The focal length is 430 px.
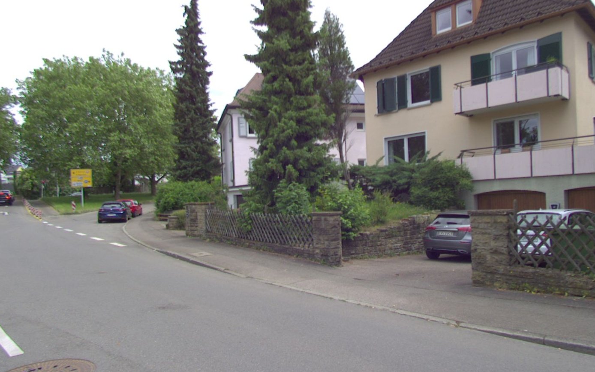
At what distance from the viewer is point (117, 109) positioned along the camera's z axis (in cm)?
5857

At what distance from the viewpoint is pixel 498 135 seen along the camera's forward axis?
689 inches

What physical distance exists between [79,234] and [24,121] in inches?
2038

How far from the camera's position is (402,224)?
13417 millimetres

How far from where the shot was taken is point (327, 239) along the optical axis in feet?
32.9

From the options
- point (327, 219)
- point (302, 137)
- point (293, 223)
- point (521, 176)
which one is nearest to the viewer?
point (327, 219)

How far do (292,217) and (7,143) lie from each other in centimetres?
5433

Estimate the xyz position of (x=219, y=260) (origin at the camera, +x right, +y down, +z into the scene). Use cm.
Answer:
(-195, 184, 1083)

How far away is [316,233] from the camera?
10296 mm

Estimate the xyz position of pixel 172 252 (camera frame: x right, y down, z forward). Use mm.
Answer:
(-3720, 1937, 12835)

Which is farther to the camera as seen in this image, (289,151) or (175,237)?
(175,237)

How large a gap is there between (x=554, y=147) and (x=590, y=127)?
147 inches

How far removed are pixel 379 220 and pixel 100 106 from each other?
49.6 m

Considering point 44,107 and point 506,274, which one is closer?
point 506,274

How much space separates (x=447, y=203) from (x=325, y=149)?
5.23m

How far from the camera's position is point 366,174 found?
1910 centimetres

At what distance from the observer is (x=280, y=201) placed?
13.2 m

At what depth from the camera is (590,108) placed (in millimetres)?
16637

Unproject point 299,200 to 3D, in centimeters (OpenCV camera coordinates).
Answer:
(7, 42, 1284)

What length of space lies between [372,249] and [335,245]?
2.76 metres

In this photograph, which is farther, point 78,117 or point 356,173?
point 78,117

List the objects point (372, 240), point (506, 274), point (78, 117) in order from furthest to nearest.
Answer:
point (78, 117)
point (372, 240)
point (506, 274)

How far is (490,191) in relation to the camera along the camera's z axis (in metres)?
16.3
